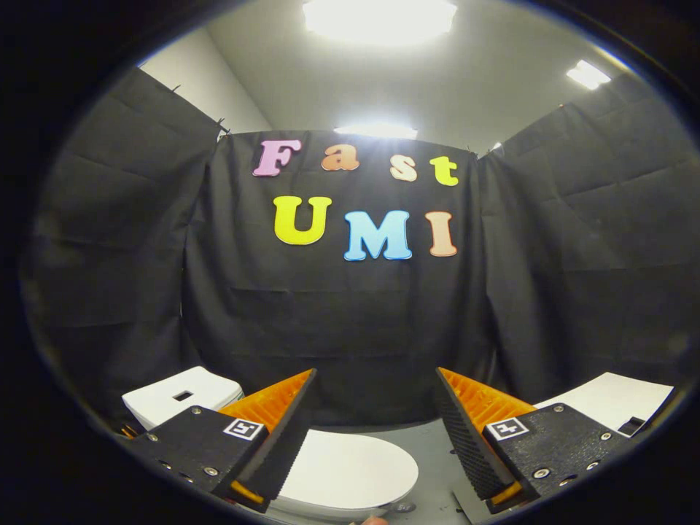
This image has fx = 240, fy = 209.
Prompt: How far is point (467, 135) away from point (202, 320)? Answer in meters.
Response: 3.75 m.

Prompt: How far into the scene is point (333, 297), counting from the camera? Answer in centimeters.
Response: 121 cm.

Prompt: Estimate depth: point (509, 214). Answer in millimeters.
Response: 1082 mm.

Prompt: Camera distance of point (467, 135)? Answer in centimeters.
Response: 263 cm.

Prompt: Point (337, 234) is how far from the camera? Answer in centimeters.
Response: 128 cm.

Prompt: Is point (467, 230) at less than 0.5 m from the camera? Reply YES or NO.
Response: NO.

